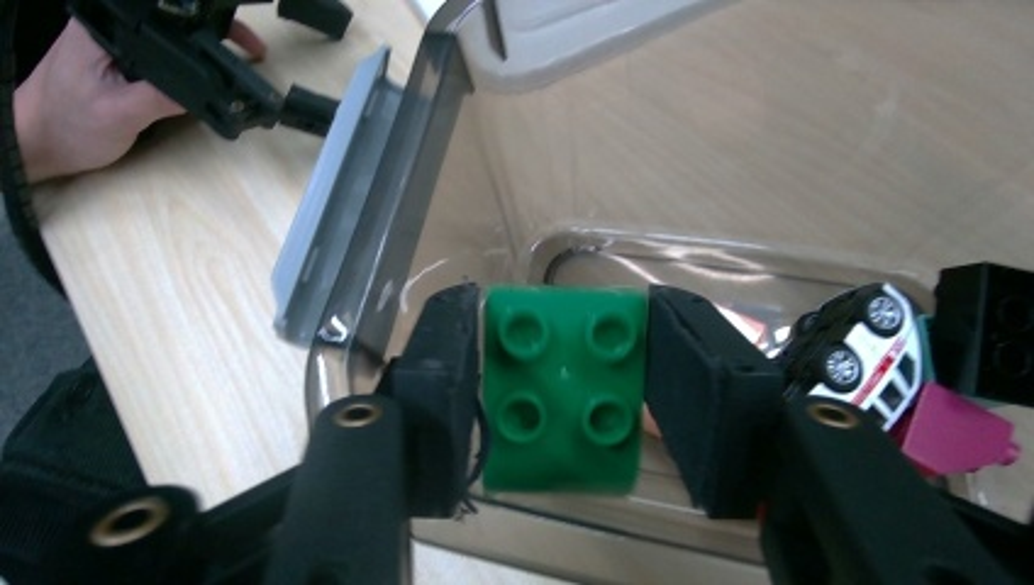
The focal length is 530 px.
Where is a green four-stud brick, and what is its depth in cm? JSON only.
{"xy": [562, 422], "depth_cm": 10.2}
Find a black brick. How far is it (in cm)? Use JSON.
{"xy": [988, 330], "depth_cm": 18.5}
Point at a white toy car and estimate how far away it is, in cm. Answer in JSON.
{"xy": [859, 349], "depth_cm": 18.5}
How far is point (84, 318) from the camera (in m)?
0.275
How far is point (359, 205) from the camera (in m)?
0.137
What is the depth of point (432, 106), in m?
0.152
